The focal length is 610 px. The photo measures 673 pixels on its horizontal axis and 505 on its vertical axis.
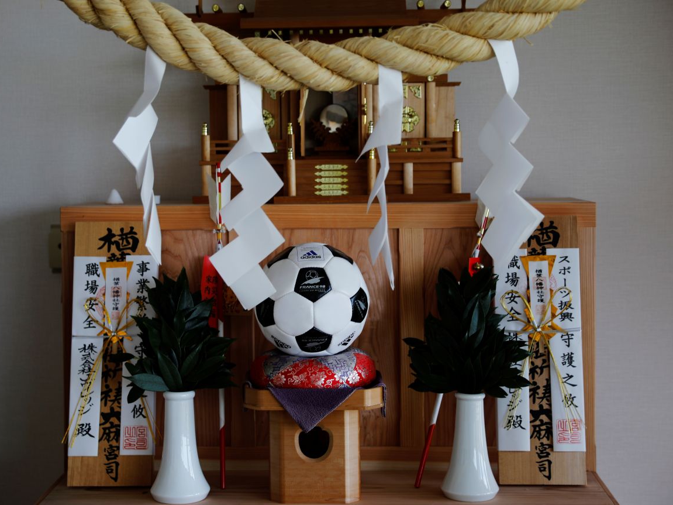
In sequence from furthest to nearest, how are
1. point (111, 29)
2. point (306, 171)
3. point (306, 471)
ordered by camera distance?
point (306, 171) → point (306, 471) → point (111, 29)

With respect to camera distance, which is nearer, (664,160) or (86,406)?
(86,406)

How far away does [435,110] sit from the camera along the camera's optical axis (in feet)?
5.31

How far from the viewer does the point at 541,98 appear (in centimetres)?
175

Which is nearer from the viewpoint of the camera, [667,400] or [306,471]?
[306,471]

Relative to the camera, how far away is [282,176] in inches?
63.3

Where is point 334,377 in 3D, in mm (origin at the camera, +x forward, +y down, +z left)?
(1271, 258, 4)

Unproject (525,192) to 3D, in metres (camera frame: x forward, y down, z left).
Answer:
(1.76, -0.17, -0.54)

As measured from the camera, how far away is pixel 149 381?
4.25 ft

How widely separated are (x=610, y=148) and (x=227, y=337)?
3.90ft

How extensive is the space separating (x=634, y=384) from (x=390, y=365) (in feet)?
2.52

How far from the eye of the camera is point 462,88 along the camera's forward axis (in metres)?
1.75

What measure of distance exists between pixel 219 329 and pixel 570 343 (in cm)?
83

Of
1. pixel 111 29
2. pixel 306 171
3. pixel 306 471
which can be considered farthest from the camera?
pixel 306 171

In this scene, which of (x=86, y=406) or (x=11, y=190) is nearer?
(x=86, y=406)

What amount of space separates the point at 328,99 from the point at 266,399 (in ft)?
2.76

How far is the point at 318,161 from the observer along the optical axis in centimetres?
156

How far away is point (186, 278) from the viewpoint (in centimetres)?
139

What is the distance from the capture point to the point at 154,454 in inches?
59.2

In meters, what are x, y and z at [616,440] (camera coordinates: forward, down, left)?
(1.78, 0.55, -0.81)

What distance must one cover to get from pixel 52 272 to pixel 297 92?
2.93 ft

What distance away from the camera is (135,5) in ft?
1.63

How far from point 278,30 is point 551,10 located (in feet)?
3.89
